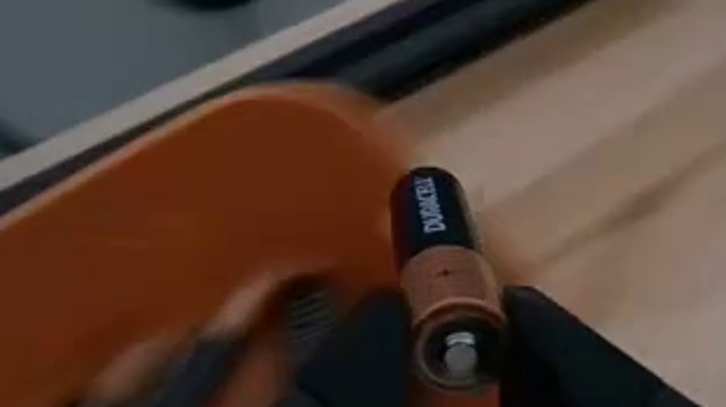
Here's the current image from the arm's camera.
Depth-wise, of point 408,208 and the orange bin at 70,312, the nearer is point 408,208.
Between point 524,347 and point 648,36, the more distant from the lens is point 648,36.
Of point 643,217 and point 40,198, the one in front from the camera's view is point 40,198.
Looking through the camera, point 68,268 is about 0.157 m away.
